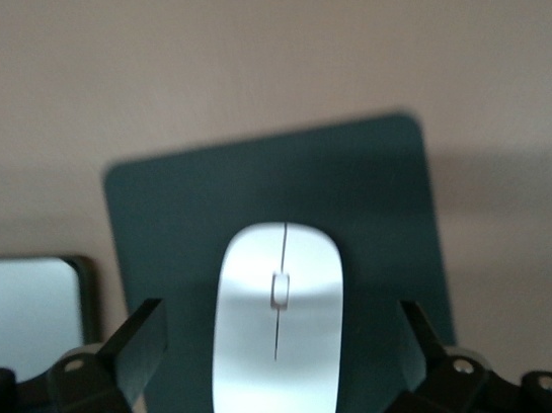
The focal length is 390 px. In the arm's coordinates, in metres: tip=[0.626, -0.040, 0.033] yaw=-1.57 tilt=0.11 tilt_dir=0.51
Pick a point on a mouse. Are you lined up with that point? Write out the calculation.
Mouse: pixel (280, 307)
Where the gripper would land: (285, 309)
Error right in the image ≈ -0.003 m
Error up in the image ≈ 0.001 m
Image right, in the arm's axes = (cos(yaw), sin(yaw)) = (cos(-1.57), sin(-1.57)) = (0.001, -1.000)
Image up, in the arm's axes = (-sin(yaw), cos(yaw)) = (1.000, 0.001)
Move = error right × image right + error up × image up = -0.003 × (0.001, -1.000) + 0.001 × (1.000, 0.001) = (0.001, 0.003) m
New position = tip + move = (0.626, -0.040) + (0.001, 0.003) = (0.627, -0.037) m
Distance to move = √(0.001² + 0.003²) = 0.003 m
Lined up (within 0.02 m)? 0.003 < 0.02, so yes
